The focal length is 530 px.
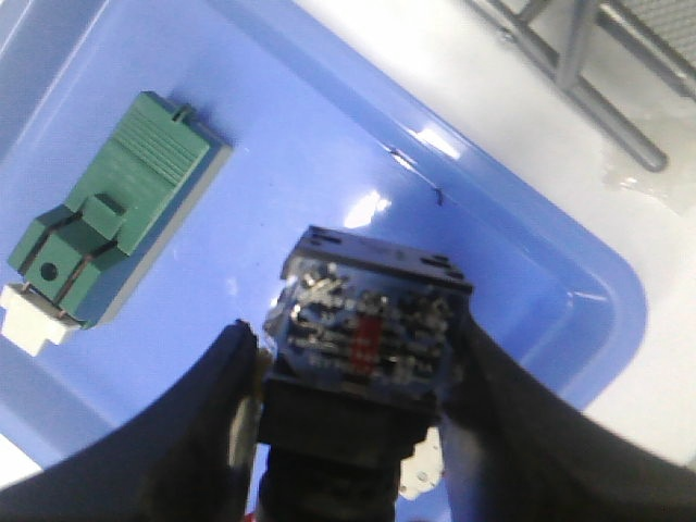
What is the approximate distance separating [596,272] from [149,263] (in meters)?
0.212

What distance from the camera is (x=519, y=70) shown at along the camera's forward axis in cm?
24.8

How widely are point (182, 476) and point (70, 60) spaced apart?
262 mm

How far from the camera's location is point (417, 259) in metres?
0.112

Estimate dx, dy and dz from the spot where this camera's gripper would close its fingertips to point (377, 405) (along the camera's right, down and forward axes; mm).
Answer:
(5, -8, -36)

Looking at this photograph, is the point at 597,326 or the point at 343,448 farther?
the point at 597,326

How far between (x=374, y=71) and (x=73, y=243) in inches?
5.94

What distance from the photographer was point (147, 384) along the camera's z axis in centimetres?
29.3

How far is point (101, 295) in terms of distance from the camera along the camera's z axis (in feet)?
0.833

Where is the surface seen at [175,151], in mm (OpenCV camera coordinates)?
(-78, -39, 242)

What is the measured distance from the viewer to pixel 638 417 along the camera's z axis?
264mm

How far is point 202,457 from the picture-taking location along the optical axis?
79 millimetres

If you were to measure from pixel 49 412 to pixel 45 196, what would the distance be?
0.375 feet

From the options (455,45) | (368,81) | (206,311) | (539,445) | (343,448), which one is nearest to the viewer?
(539,445)

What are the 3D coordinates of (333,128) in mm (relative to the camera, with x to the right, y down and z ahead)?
(-8, -53, 260)

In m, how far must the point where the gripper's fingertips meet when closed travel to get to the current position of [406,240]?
0.154

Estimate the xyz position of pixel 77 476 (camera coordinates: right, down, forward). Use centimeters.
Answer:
(-3.3, 2.9, 6.5)

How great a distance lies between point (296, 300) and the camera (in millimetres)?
101

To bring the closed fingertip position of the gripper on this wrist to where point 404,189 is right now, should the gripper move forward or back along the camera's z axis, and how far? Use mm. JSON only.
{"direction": "forward", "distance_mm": 144}

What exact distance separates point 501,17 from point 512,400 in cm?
20.8

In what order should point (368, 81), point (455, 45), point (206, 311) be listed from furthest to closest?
point (206, 311)
point (455, 45)
point (368, 81)

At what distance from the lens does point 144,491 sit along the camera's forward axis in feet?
0.199

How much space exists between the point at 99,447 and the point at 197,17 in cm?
23.4

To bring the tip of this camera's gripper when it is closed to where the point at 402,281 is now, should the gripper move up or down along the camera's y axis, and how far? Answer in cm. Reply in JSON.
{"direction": "up", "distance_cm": 2.5}

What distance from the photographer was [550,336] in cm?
26.1

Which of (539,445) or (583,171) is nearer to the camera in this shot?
(539,445)
